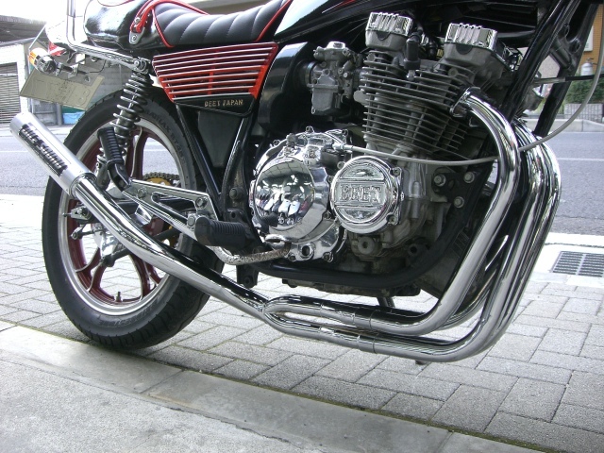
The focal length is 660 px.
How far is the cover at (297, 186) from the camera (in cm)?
116.4
